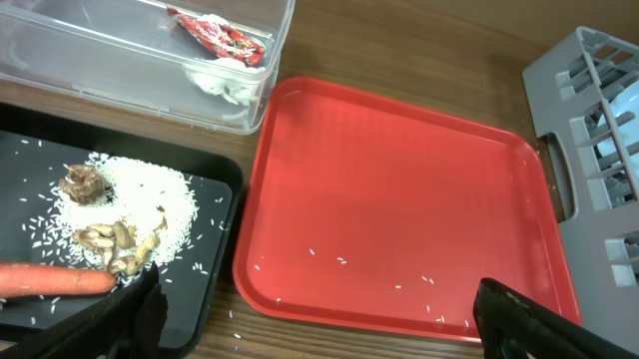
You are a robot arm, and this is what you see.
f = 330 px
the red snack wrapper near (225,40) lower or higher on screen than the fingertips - higher
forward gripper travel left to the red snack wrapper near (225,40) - 39.4 centimeters
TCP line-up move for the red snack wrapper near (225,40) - left 12.5 centimeters and up 5.1 centimeters
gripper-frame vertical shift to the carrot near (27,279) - down 10.9 centimeters
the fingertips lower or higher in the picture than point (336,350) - higher
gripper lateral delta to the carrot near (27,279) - left 22.9 centimeters
